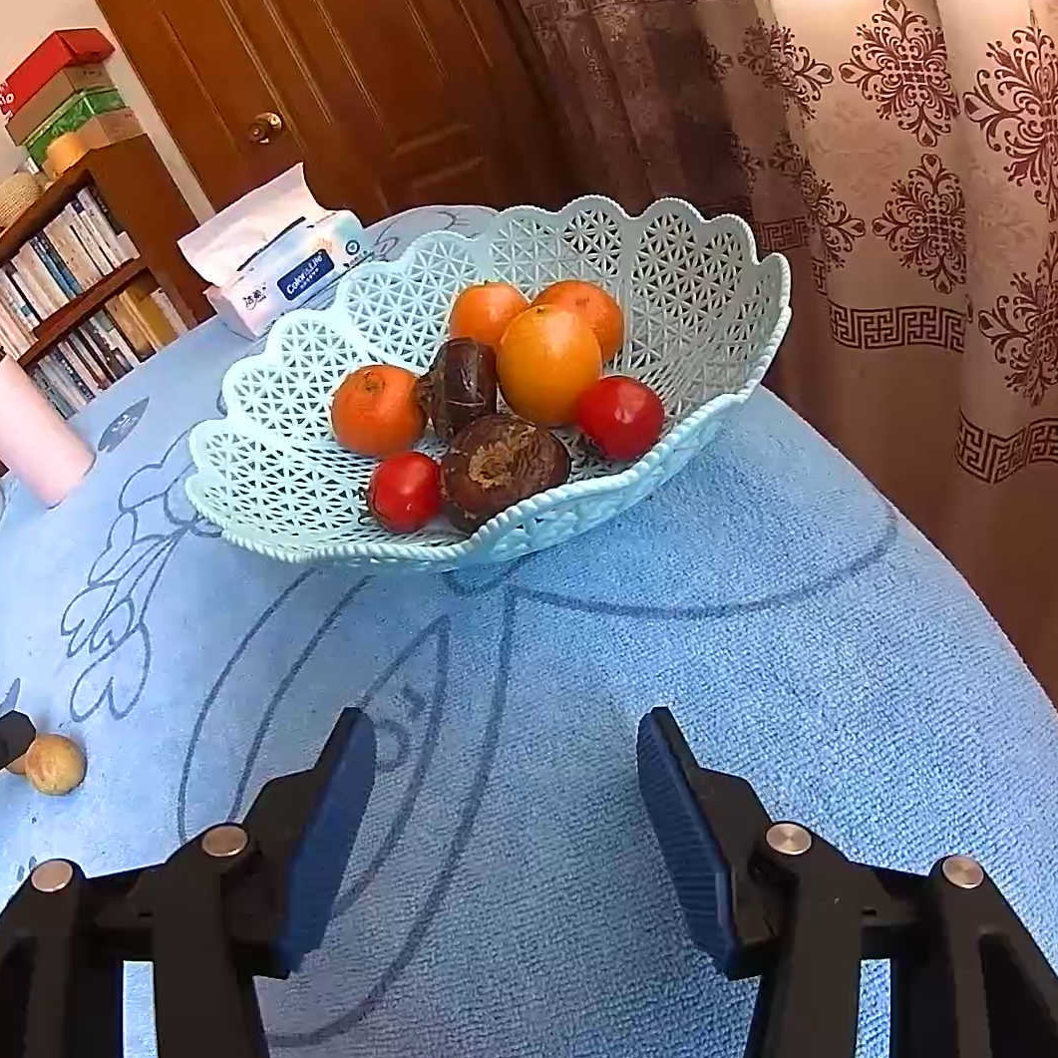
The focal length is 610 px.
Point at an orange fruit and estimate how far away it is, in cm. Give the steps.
Pixel: (548, 354)
Opposite edges: (501, 337), (587, 388)
Size in the image = sqrt((587 - 501)**2 + (388 - 337)**2) = 100 px
Physical size ~ 3.4 cm
Distance from the camera = focal length * physical size / size in the image = 610 * 3.4 / 100 = 20.7 cm
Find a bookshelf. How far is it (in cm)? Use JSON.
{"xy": [128, 174], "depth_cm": 86.8}
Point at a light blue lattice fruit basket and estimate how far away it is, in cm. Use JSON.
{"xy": [704, 308], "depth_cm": 20.6}
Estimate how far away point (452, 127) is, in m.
1.01
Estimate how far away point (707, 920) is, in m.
0.07
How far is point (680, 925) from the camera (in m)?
0.10
